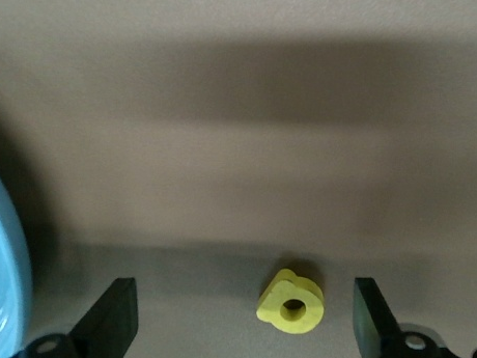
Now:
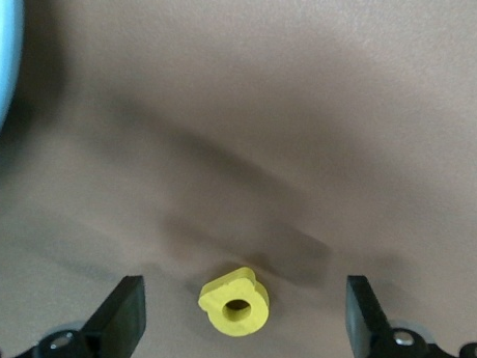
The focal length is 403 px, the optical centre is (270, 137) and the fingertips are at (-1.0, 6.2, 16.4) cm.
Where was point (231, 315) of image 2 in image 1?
[293, 316]
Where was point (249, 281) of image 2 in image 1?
[288, 282]
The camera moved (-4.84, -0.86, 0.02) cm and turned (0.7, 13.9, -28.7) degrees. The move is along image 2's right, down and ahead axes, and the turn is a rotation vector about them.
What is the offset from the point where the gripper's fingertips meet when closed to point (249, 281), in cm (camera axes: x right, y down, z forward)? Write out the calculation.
In image 1: (288, 282)
Lens distortion: small
Corrected for the turn = (288, 282) rotated by (-0.7, -13.9, 28.7) degrees = (116, 259)
Disparity in x = 116 − 249 = -133 px
Pixels from centre = 116 − 270 = -154 px
Depth = (focal length × move right − pixels from centre × move ahead) / disparity = (403 × (-4.84) − (-154) × 0.02) / (-133) = (-1950.52 − (-3.08)) / (-133) = -1947.44 / (-133) = 14.6 cm
Right of the camera = (x − centre x) × depth / focal length = (249 − 270) × 14.6 / 403 = -0.8 cm
Down from the camera = (y − centre y) × depth / focal length = (281 − 137) × 14.6 / 403 = 5.2 cm
Offset = (right, down, depth) − fingertips = (-0.8, 5.2, 14.6) − (-1.0, 6.2, 16.4) = (0.2, -1.0, -1.8) cm
Is that point where the fingertips would close? maybe
